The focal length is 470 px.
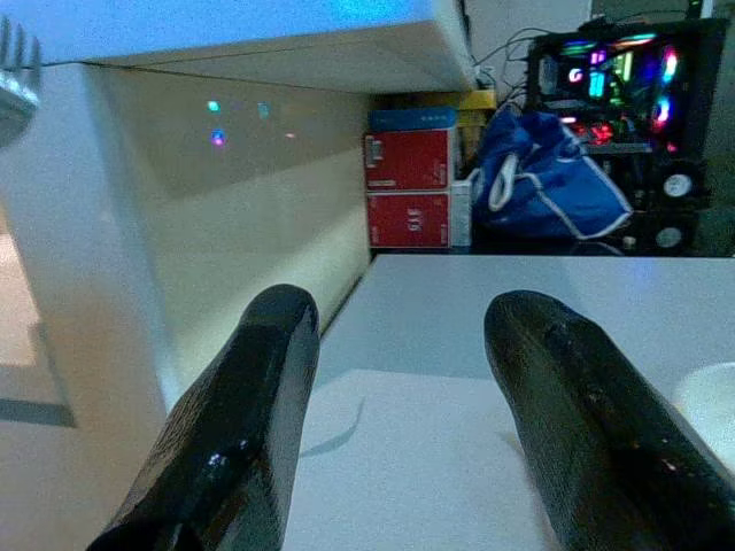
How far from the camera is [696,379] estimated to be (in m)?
0.31

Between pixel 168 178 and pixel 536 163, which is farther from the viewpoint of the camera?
pixel 536 163

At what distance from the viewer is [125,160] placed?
0.963ft

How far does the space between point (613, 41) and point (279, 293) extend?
130.5 centimetres

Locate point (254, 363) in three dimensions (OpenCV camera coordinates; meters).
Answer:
(-0.016, 0.013, 0.068)

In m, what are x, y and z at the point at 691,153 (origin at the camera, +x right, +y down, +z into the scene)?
(0.759, -0.277, 1.088)

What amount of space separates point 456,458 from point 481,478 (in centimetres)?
2.4

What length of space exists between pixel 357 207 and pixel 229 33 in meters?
0.55

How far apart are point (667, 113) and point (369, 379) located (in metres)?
1.09

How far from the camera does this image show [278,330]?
0.249 feet

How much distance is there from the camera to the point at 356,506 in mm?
304

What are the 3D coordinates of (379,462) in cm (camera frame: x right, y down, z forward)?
(0.9, 13.9, 34.0)

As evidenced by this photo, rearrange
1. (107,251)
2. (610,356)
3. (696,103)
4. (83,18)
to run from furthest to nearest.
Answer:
1. (696,103)
2. (107,251)
3. (83,18)
4. (610,356)

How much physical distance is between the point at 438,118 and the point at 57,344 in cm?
65.4

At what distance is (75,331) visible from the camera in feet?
1.06

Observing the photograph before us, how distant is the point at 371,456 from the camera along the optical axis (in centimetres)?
34.6

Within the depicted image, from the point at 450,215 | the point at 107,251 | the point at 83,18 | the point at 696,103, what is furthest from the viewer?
the point at 696,103

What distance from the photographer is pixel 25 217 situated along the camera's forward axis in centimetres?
30.0

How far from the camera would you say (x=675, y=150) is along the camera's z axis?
1111 mm

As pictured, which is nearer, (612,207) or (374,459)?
(374,459)

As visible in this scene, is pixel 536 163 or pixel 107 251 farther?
pixel 536 163

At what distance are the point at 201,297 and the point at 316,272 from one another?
0.24 meters

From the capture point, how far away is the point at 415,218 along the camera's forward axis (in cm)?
81.7
